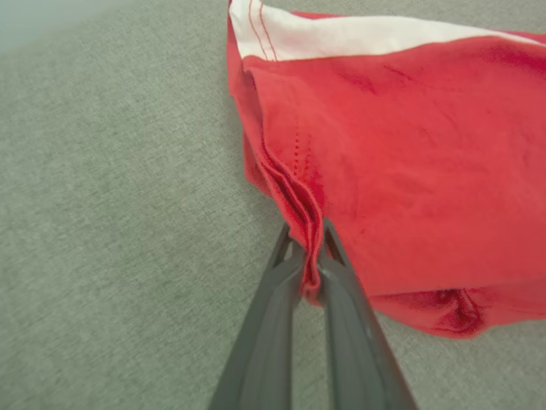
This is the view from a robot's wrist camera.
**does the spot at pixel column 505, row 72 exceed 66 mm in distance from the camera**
Yes.

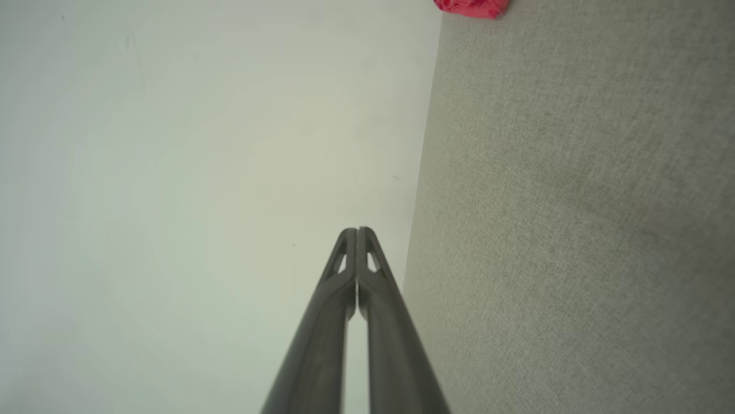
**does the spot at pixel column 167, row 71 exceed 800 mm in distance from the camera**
No.

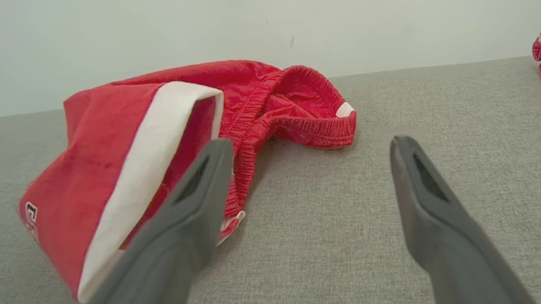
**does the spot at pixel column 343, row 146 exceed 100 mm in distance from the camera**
Yes.

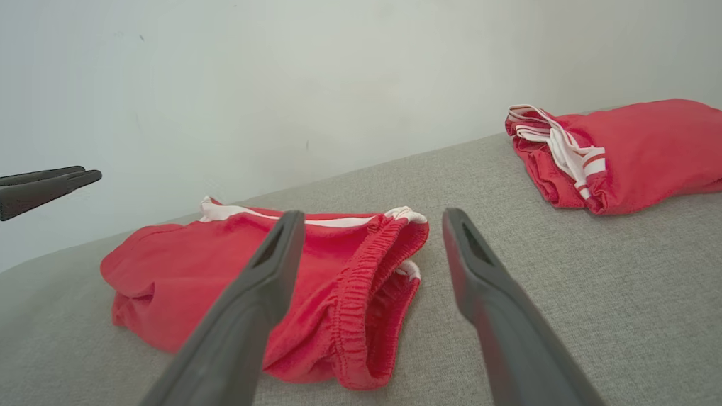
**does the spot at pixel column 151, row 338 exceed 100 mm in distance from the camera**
Yes.

